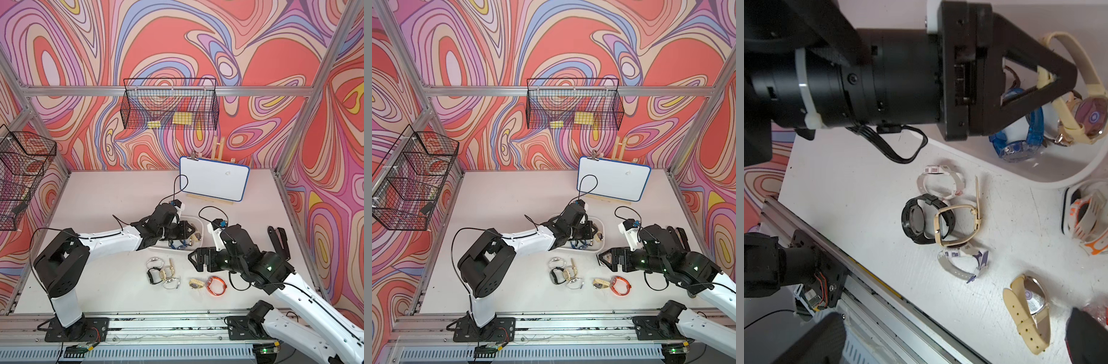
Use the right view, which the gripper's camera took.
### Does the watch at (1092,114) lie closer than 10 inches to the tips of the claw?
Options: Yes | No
Yes

